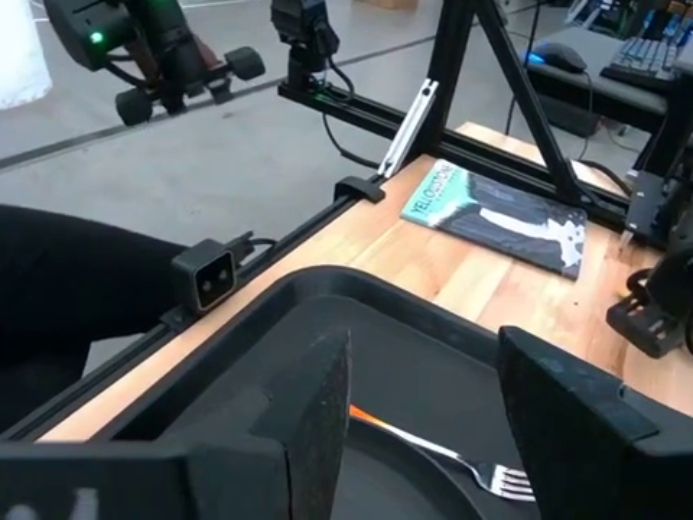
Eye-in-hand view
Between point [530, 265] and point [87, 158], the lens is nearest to point [530, 265].
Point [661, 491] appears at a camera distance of 5.1 cm.
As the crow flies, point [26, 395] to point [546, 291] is 61.9 cm.
